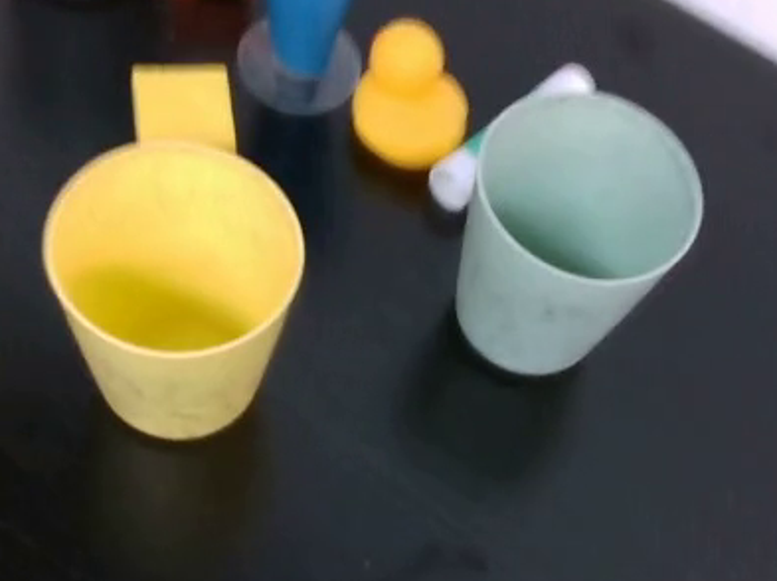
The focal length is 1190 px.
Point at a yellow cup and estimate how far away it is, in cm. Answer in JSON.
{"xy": [171, 240], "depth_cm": 41.7}
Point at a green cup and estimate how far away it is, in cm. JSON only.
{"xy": [584, 210], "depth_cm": 46.7}
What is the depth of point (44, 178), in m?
0.48
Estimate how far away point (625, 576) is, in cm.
45.0
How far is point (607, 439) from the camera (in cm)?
47.4
